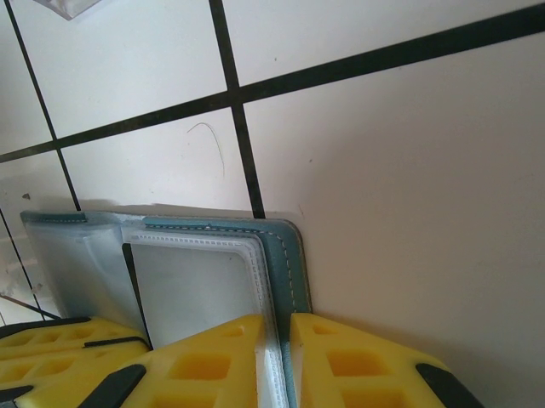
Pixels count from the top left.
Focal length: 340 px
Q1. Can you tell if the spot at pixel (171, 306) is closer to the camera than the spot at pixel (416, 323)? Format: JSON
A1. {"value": false}

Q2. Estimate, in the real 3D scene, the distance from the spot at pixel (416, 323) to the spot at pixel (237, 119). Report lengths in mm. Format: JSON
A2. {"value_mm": 64}

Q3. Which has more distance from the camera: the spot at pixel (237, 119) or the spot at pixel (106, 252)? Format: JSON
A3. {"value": "spot at pixel (106, 252)"}

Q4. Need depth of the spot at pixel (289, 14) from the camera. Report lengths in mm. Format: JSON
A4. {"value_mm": 69}

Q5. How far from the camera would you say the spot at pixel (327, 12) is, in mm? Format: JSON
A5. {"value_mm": 65}

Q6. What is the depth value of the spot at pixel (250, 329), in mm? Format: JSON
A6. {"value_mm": 80}

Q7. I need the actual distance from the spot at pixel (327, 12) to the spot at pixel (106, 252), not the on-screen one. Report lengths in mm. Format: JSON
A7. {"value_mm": 106}

